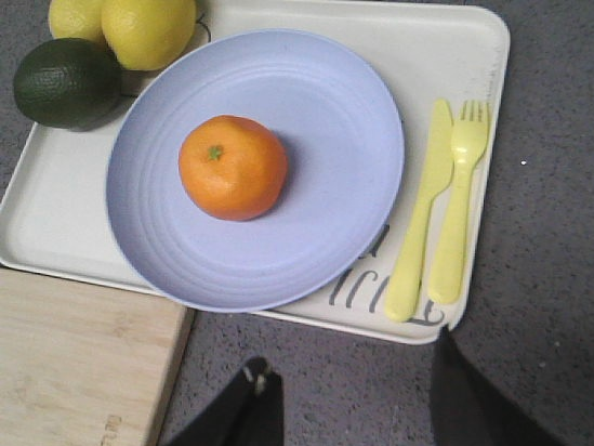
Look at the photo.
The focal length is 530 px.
- Which of the plate seen at <297, 81> or the orange seen at <232, 159> would be the wrong answer to 'which is smaller in real life?'
Answer in JSON.
- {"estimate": "the plate"}
- When adding a border on one side to centre the tray seen at <431, 51>, which side is left without a border, right or left? Answer in JSON.
- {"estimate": "left"}
- Suppose the tray seen at <431, 51> gets flicked horizontally so it crosses the whole picture before leaving. Does it go right or left? Answer in JSON.
- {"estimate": "left"}
